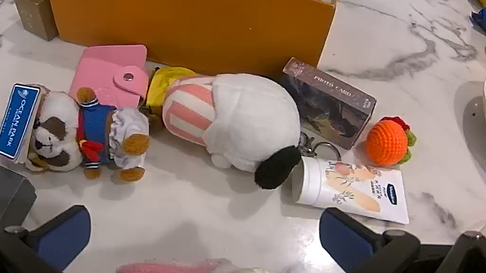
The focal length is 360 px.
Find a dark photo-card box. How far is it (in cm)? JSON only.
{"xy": [329, 100], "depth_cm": 29.6}
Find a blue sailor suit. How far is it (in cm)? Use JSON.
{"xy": [87, 134], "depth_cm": 26.7}
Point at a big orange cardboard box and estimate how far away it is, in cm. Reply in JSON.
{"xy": [192, 13], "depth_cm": 31.6}
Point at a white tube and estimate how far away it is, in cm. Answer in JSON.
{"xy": [345, 192], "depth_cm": 27.1}
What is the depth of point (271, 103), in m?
0.269
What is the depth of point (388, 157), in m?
0.293
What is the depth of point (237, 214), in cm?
28.3
